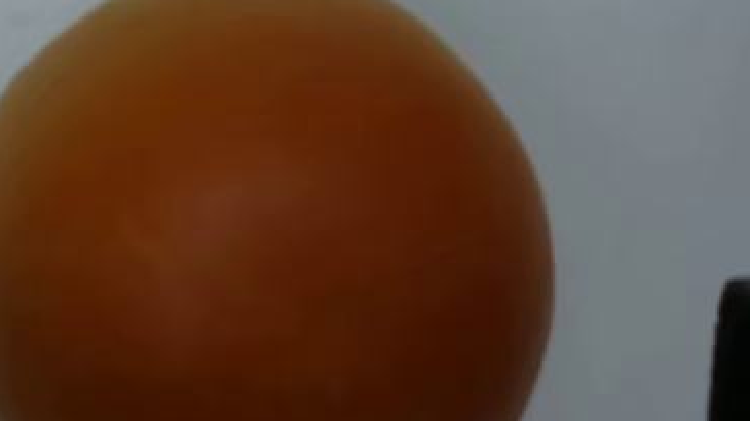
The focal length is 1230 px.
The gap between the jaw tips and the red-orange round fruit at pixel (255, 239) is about 0.014 m.
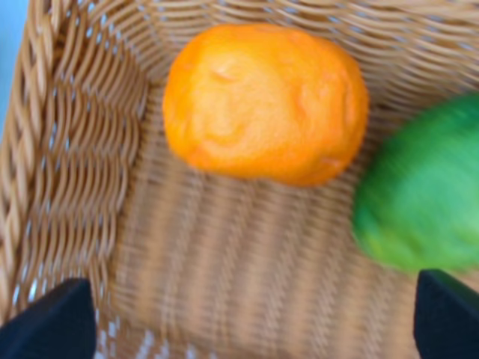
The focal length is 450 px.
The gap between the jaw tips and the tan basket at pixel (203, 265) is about 0.119 m.
